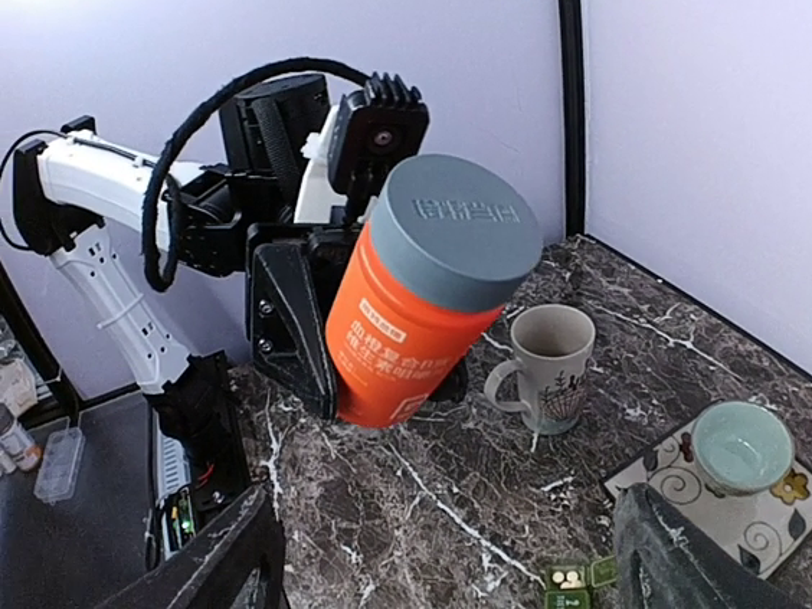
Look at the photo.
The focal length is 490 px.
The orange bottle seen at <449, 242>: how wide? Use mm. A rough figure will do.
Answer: 46
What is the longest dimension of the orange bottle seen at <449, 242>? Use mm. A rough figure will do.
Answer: 94
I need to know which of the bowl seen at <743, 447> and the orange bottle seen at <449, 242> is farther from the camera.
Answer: bowl
